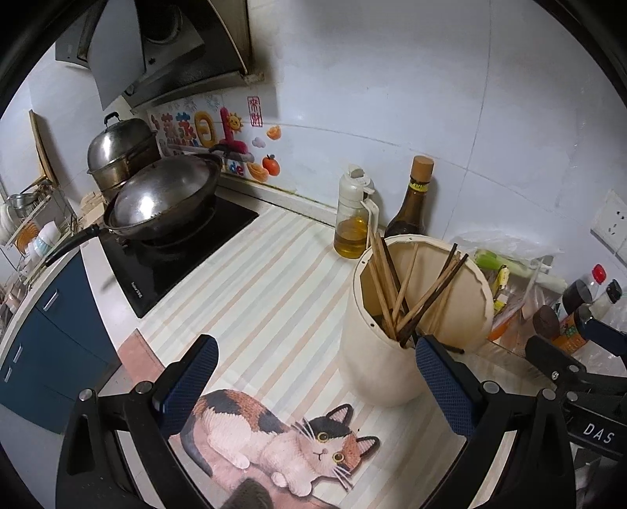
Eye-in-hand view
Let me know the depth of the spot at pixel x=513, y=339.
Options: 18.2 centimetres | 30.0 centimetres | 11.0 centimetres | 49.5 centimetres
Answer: 30.0 centimetres
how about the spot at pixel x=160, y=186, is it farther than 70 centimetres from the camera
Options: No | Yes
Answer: No
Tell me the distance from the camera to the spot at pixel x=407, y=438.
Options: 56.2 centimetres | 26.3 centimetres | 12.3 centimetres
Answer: 26.3 centimetres
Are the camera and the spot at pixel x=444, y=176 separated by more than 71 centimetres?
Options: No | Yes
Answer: No
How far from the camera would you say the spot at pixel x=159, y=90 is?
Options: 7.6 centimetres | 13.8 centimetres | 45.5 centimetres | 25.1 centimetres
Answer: 45.5 centimetres
